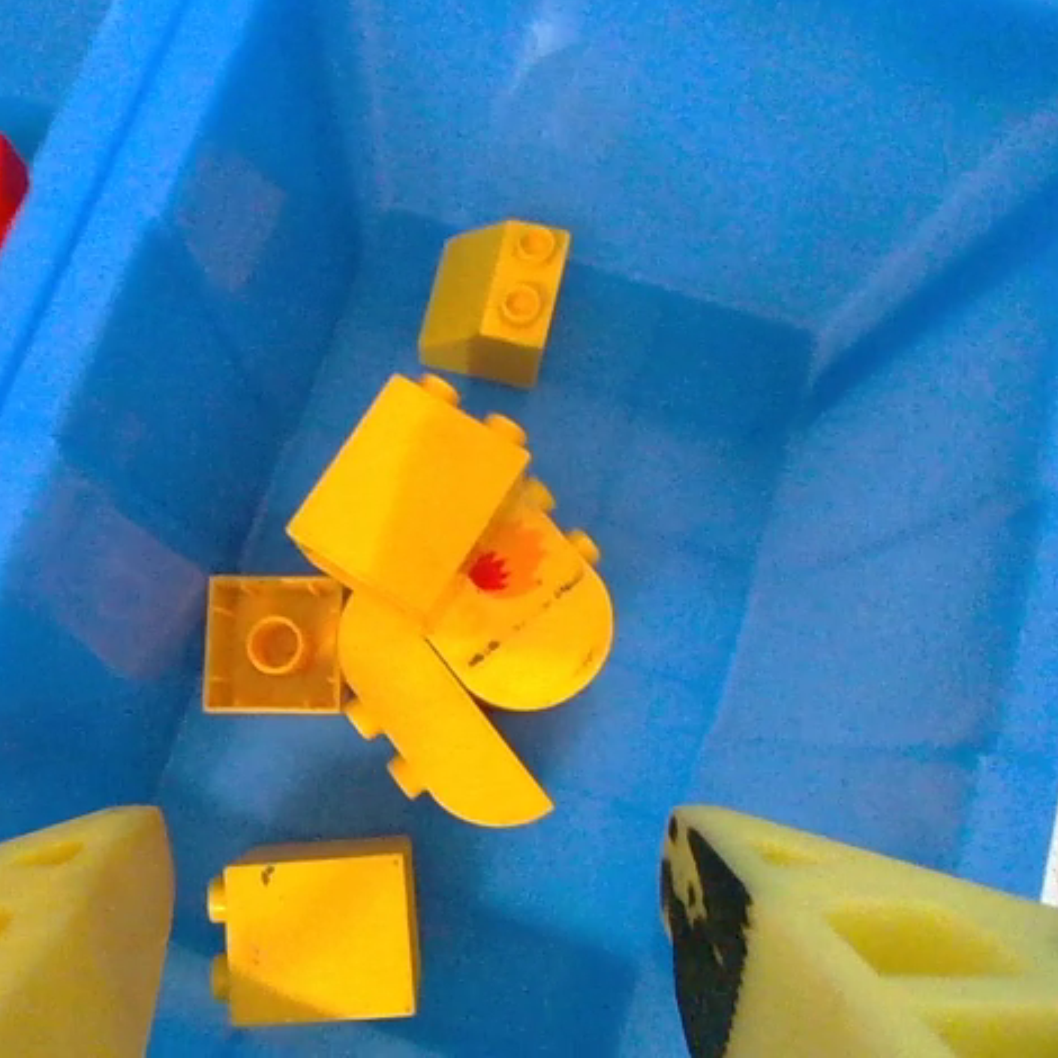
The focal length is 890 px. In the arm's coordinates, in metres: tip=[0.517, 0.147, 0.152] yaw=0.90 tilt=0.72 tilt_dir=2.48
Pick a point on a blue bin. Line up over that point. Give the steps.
Blue bin: pixel (863, 428)
Going straight down, the gripper lands at: (420, 804)
Gap right in the image: about 0.097 m
Gap up in the image: about 0.077 m
Image right, in the arm's axes = (cos(yaw), sin(yaw)) = (cos(0.90), sin(0.90)) = (0.622, 0.783)
Image up, in the arm's axes = (-sin(yaw), cos(yaw)) = (-0.783, 0.622)
Move = gap right * image right + gap up * image up = 0.097 * (0.622, 0.783) + 0.077 * (-0.783, 0.622) = (0.000, 0.124) m
New position = tip + move = (0.517, 0.147) + (0.000, 0.124) = (0.517, 0.271) m
Length of the move = sqrt(0.000^2 + 0.124^2) = 0.124 m
Lined up before moving (within 0.02 m)? 0.124 >= 0.02, so no
